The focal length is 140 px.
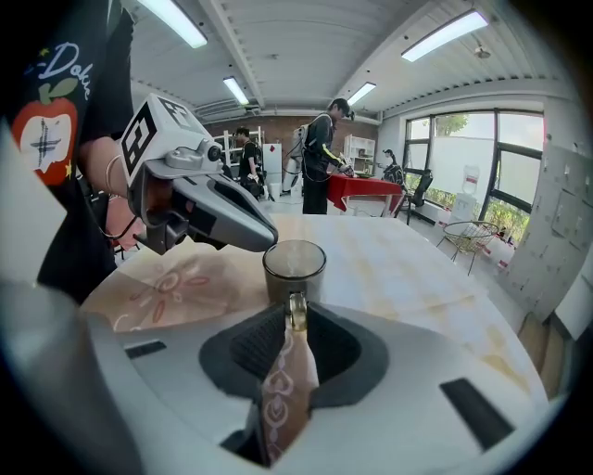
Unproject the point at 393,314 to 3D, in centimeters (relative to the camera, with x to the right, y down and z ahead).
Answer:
(9.9, 7.9, 11.2)

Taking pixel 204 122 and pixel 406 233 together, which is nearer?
pixel 406 233

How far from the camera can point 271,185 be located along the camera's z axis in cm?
378.6

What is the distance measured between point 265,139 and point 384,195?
4.103 m

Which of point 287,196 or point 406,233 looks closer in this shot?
point 406,233

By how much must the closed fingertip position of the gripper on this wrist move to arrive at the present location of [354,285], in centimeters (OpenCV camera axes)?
(7.7, 0.6, 4.6)

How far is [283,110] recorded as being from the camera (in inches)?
129.16

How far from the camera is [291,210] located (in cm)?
298.5

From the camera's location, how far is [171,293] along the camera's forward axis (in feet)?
0.451

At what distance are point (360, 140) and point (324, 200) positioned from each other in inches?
151.52

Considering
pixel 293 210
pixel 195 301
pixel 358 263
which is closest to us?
pixel 195 301

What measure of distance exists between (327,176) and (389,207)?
73.4 centimetres

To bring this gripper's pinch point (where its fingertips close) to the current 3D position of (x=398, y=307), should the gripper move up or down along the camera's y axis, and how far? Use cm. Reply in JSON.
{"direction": "down", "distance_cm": 2.3}

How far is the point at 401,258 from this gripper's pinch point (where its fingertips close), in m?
0.194

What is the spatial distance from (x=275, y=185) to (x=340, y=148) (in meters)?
2.446

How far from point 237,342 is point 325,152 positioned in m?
1.471

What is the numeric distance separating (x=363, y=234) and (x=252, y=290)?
0.225m

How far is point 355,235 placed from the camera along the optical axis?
0.845ft

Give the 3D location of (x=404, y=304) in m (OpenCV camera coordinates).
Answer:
(0.118, 0.075, 0.118)

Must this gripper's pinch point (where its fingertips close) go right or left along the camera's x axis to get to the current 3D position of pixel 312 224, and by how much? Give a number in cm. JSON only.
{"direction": "right", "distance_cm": 4.6}

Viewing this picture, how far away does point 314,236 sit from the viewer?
0.260m

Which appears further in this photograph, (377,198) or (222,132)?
(222,132)

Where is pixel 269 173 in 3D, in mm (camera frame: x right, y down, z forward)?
(-759, -1836, 3890)

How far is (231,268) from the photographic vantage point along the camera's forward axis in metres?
0.185

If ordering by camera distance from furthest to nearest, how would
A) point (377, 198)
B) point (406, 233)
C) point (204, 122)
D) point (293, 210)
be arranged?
point (204, 122), point (293, 210), point (377, 198), point (406, 233)

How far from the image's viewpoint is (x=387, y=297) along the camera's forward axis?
0.430 feet

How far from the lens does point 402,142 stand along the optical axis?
2975mm
